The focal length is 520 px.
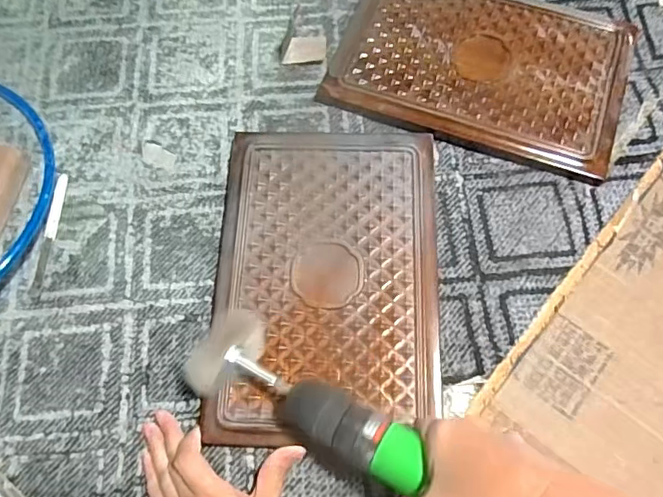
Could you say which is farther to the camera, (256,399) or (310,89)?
(310,89)

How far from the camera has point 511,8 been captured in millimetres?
605

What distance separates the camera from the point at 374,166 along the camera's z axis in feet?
1.749

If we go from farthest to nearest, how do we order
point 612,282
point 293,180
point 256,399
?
point 612,282 → point 293,180 → point 256,399

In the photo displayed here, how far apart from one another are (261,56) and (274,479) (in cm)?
45.3

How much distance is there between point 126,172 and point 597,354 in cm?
117.7

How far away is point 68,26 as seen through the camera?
63.0 cm

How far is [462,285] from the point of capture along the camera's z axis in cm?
50.5

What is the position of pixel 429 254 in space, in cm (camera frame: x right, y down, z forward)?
(9.4, 0.5, 49.6)

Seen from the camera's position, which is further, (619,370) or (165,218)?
(619,370)

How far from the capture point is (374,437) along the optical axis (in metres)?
0.374

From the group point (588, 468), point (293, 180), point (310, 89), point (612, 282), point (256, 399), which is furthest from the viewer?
point (612, 282)

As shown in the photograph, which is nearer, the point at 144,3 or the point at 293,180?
the point at 293,180

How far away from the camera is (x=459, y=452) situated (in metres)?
0.335

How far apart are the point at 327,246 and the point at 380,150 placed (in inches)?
4.67

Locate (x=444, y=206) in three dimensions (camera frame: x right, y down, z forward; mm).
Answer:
(117, -43, 538)

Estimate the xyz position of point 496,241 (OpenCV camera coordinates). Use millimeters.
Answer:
(165, -7, 520)

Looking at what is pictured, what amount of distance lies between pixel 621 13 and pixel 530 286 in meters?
0.375

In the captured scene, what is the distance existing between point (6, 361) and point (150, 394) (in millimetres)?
145

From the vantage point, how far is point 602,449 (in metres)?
1.193

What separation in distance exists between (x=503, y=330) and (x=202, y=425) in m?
0.286

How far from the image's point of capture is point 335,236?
507mm

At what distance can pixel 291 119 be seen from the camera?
0.579 m
